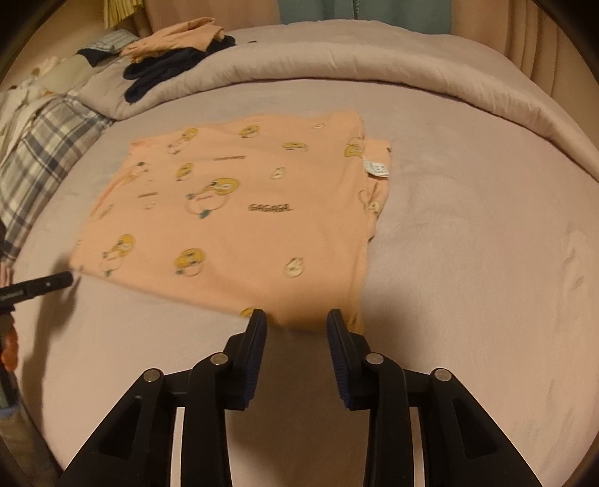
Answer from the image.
pixel of the rolled grey duvet: 374,67
distance pixel 241,447 to pixel 319,166: 20 cm
the white label distance from lens: 17 cm
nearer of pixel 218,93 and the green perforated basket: Can't see any green perforated basket
